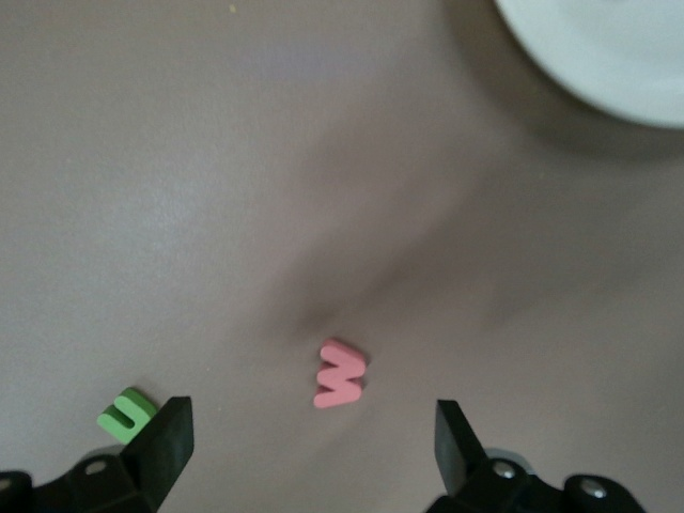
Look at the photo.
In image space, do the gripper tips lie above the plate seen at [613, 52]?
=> no
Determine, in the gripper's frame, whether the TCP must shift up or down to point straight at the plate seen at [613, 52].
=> up
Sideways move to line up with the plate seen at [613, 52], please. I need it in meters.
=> right by 0.129 meters
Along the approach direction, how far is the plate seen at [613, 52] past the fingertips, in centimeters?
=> 3.2 centimeters
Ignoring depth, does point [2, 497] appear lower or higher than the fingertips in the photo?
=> lower
